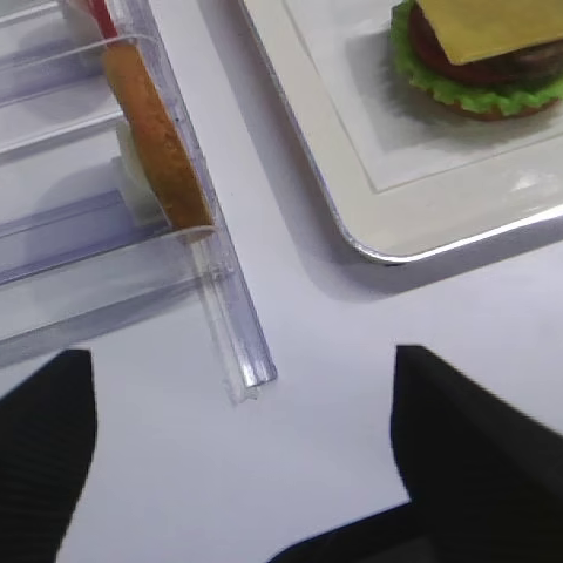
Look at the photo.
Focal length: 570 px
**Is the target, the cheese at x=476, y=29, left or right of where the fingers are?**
right

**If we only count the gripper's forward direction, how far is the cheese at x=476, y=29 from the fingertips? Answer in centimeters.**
approximately 21.9 centimeters

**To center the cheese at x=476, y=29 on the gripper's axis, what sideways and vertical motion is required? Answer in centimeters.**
right 12.5 centimeters, then up 6.9 centimeters

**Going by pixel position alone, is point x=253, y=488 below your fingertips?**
yes

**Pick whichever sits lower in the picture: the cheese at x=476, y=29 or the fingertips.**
the fingertips

